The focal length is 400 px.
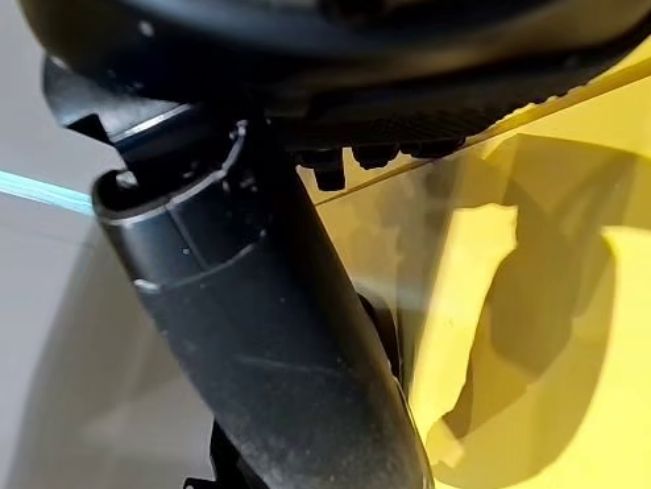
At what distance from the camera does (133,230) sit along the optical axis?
2.21 inches

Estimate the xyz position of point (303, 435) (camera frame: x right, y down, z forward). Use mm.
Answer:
(-4, 35, 72)

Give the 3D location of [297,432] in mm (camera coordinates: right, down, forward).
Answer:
(-5, 34, 72)

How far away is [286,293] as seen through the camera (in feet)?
0.208

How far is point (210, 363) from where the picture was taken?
6.3cm

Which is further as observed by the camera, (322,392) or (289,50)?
(322,392)

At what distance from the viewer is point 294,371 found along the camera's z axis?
0.066m

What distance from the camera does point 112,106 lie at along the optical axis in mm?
58

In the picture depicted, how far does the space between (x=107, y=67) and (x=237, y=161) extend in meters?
0.020

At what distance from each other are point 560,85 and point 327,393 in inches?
2.47

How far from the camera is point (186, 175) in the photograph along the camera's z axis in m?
0.061

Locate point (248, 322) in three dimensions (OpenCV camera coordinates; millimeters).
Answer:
(-12, 12, 62)

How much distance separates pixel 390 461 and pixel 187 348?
0.051 meters

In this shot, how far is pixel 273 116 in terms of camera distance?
0.063m

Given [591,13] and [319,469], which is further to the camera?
[319,469]

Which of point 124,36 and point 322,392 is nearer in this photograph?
point 124,36

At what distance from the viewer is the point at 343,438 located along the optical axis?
7.5 cm

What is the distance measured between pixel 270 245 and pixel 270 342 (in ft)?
0.051

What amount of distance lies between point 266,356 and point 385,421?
32mm

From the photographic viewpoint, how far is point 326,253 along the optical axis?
0.231 ft

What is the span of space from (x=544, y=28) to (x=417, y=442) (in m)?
0.083
